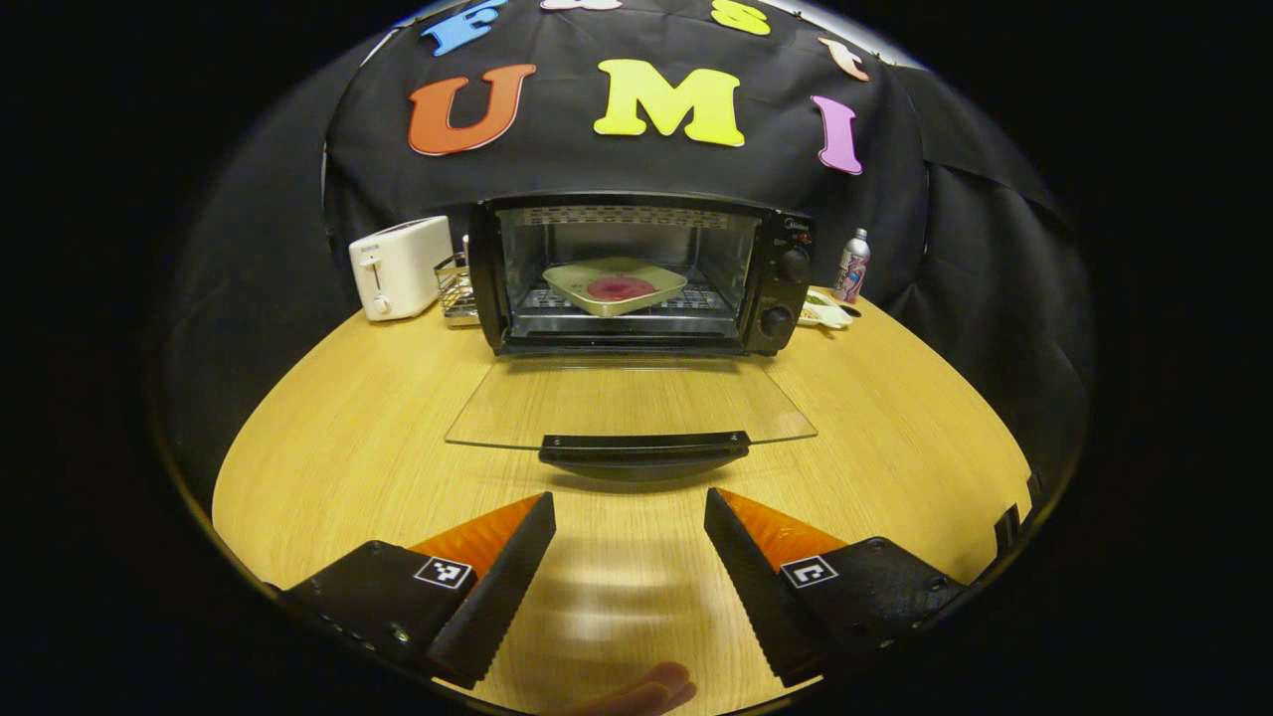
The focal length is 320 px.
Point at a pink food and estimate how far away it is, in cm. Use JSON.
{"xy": [617, 286], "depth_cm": 35.8}
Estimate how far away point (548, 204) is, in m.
0.233
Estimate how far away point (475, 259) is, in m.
0.252
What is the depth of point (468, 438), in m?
0.239
